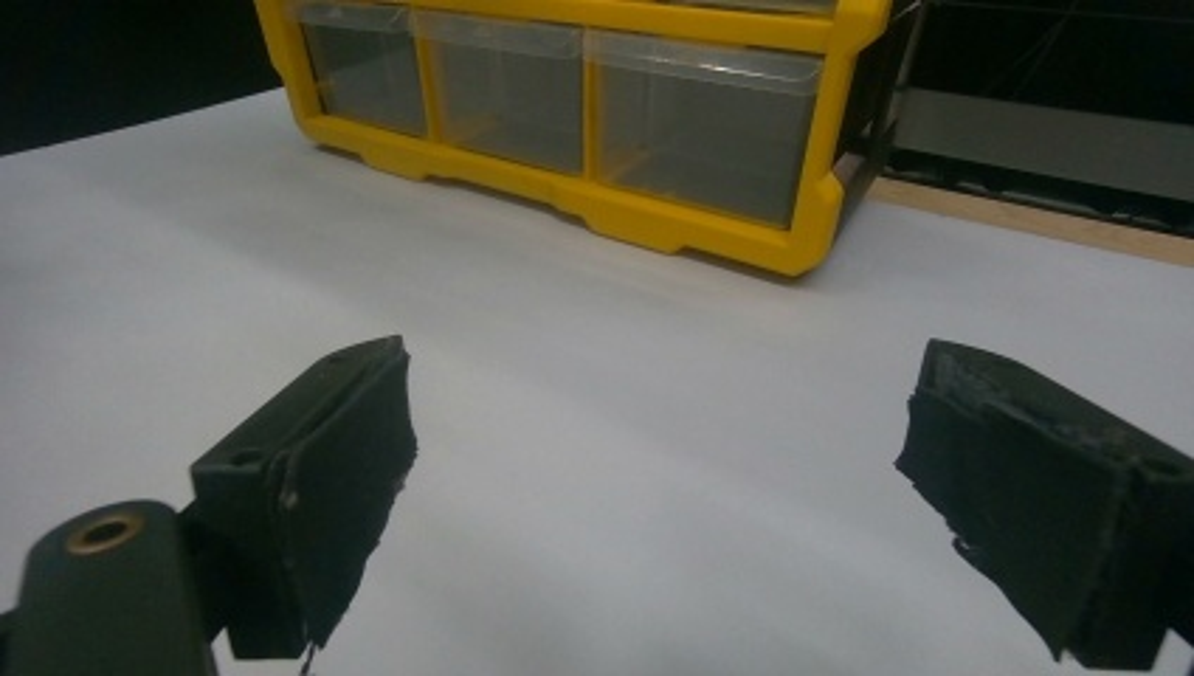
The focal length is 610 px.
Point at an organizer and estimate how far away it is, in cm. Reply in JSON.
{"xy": [685, 119], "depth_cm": 29.8}
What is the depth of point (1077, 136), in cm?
133.5
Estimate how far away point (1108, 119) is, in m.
1.292
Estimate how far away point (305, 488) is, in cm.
6.8
